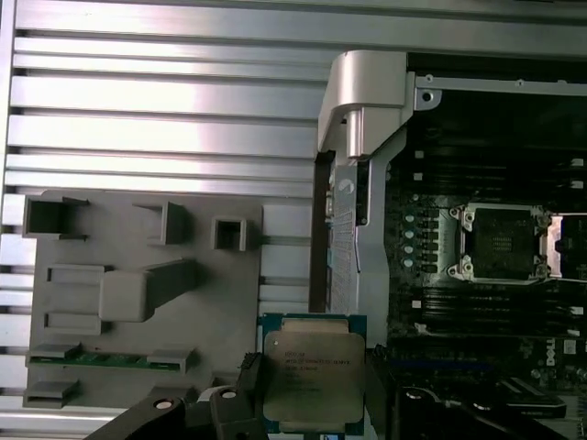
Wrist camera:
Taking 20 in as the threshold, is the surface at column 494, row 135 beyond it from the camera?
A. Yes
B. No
B.
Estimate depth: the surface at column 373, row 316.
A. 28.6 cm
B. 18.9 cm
B.
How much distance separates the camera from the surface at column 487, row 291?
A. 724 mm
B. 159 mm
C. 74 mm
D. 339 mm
D.
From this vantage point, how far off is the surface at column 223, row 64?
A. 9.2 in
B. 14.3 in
B.
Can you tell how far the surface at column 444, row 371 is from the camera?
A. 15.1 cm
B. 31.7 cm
B.
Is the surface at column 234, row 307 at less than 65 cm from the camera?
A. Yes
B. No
A.
